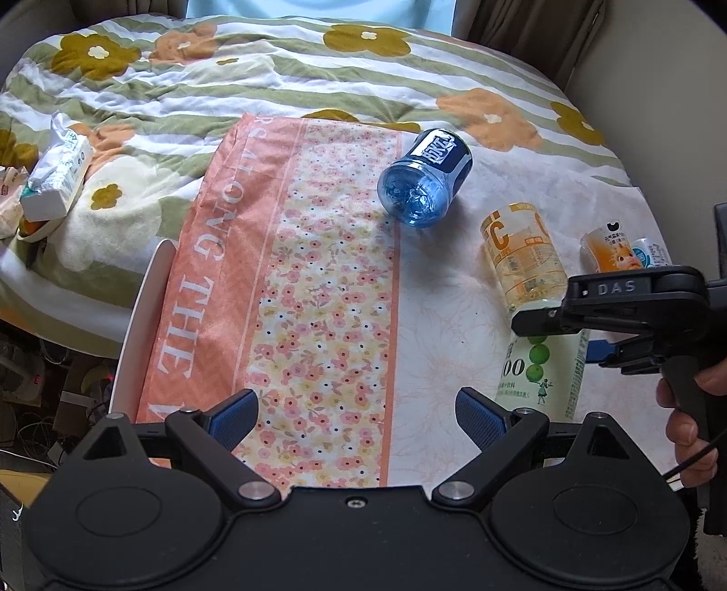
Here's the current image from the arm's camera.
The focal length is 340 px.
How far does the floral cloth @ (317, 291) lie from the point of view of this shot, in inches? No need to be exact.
11 in

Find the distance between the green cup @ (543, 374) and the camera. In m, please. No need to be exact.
0.19 m

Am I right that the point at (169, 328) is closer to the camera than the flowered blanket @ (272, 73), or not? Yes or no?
yes

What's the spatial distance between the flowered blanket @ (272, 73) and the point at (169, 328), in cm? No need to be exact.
76 cm

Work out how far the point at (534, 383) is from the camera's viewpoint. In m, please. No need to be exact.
0.20 m

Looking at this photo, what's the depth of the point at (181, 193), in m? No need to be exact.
0.49 m

